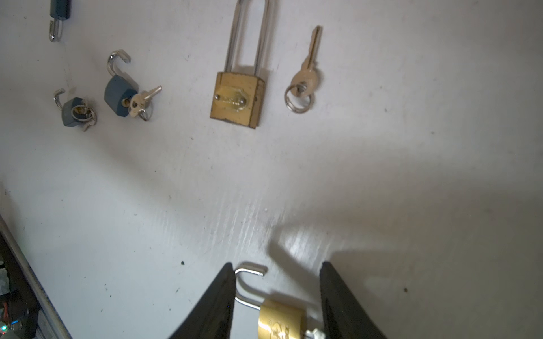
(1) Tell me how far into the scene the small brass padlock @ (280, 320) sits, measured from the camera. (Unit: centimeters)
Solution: 10.1 centimeters
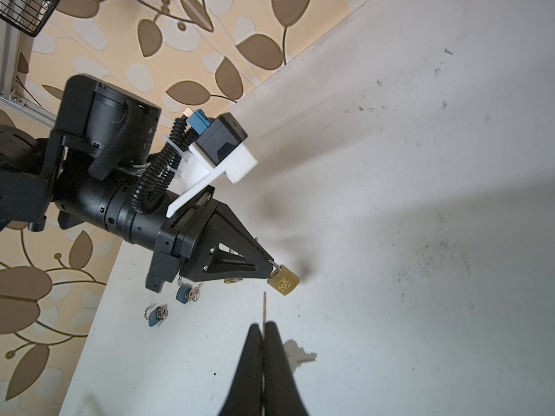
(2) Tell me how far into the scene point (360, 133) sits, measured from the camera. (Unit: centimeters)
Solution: 29.6 centimeters
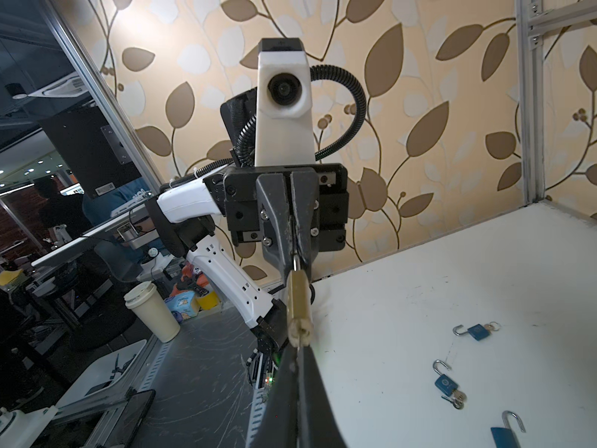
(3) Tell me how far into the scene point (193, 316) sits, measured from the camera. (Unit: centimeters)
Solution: 89.3 centimeters
